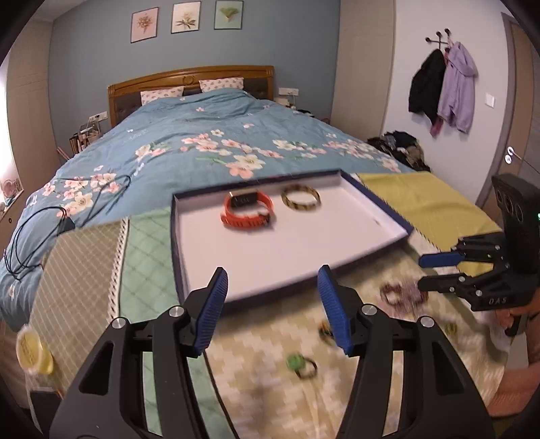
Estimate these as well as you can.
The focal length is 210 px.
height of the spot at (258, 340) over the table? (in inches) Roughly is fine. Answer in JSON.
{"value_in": 0}
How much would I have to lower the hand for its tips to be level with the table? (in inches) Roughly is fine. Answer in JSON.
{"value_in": 3}
